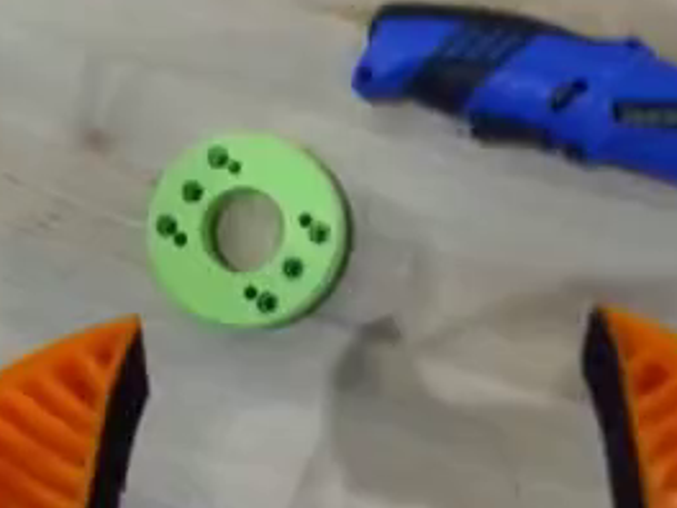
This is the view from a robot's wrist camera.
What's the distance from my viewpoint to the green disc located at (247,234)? ~16.9 in.
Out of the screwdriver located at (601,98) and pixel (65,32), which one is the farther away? Pixel (65,32).
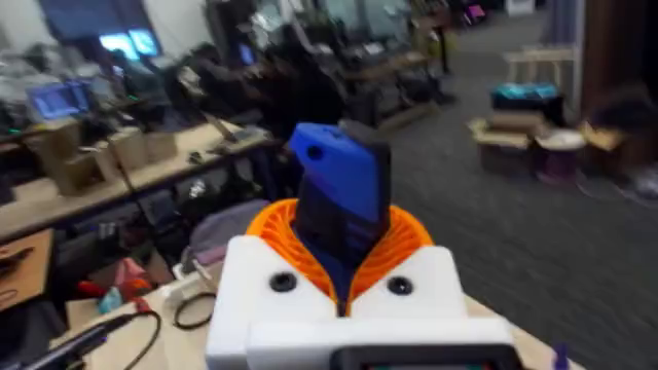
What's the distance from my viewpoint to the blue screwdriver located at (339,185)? ~6.4 in.
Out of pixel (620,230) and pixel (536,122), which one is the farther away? Pixel (536,122).
